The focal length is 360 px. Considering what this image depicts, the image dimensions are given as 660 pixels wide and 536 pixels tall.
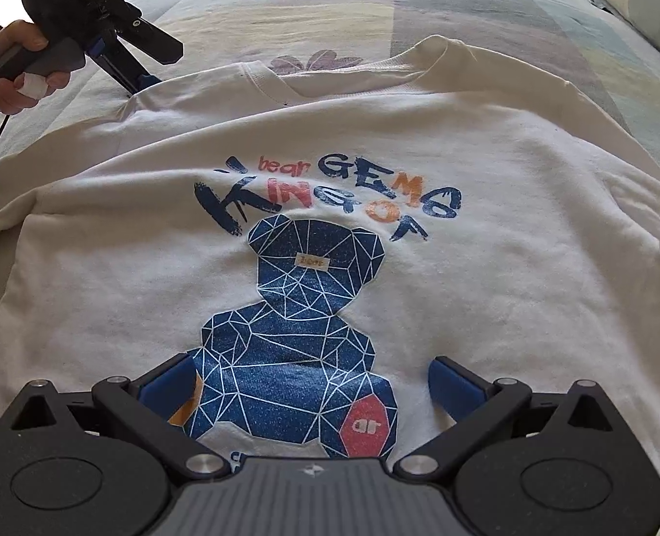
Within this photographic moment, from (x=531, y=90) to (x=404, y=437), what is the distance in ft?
0.894

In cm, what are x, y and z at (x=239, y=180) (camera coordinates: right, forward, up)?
(-5.3, 20.5, 5.2)

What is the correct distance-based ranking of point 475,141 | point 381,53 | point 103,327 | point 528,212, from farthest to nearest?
1. point 381,53
2. point 475,141
3. point 528,212
4. point 103,327

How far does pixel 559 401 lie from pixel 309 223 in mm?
145

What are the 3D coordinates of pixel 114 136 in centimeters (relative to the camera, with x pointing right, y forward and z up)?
(-17.4, 24.5, 10.9)

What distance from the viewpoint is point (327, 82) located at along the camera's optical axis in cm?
26.1

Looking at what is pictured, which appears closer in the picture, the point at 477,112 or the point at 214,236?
the point at 214,236

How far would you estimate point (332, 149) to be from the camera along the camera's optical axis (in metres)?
0.218

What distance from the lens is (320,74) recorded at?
0.867 ft

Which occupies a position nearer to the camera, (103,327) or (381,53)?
(103,327)

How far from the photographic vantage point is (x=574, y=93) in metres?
0.215

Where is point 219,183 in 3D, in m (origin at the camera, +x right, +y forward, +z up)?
(-0.065, 0.204, 0.050)

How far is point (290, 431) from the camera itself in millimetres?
135

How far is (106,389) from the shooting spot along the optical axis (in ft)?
0.248

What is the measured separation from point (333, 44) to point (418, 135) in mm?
163

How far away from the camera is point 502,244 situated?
0.175 metres

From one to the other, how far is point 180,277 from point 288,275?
0.057 m

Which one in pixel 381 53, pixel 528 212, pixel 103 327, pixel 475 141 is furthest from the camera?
pixel 381 53

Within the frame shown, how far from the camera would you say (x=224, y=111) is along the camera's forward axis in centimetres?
24.9

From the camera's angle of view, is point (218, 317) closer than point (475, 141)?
Yes

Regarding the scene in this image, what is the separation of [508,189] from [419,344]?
4.40 inches

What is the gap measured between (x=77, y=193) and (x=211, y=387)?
0.582 ft

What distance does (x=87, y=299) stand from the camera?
17.3 cm
